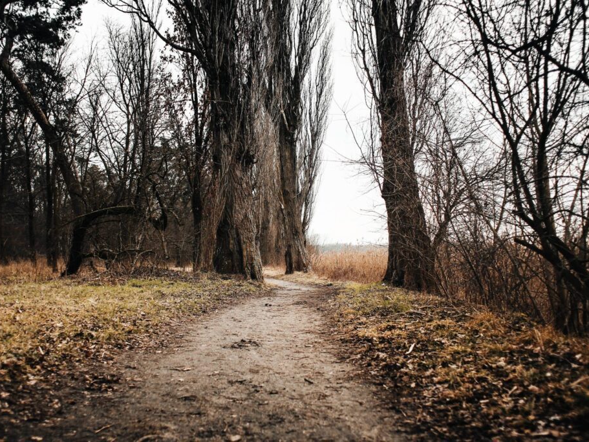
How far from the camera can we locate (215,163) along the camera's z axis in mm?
11071

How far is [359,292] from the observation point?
7.68m

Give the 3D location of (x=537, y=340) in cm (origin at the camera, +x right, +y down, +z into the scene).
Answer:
(209, 103, 312)

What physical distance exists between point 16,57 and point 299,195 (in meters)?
11.6

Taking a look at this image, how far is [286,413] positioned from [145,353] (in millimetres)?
2030

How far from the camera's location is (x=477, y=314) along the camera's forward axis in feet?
14.3

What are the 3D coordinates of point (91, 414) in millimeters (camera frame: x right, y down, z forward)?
(-1442, 1373, 2572)

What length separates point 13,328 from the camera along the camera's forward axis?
364 cm

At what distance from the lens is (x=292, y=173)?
16.2 metres

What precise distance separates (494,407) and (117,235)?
11516 millimetres

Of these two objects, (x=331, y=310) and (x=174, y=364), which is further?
(x=331, y=310)

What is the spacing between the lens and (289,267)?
1672cm

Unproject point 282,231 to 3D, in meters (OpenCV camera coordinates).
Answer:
(-0.60, 0.53, 18.65)

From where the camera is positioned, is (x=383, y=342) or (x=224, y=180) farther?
(x=224, y=180)

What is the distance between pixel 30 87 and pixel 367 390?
1686 cm

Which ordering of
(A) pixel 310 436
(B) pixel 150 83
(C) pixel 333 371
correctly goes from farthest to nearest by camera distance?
(B) pixel 150 83
(C) pixel 333 371
(A) pixel 310 436

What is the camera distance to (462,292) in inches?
249

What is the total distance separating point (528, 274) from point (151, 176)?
10531 mm

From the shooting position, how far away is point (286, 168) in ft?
52.3

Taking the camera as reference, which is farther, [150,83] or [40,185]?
[40,185]

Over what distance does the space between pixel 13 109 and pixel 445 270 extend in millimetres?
16887

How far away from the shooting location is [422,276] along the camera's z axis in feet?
24.7

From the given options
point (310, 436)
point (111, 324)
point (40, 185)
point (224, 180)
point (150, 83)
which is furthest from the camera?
point (40, 185)
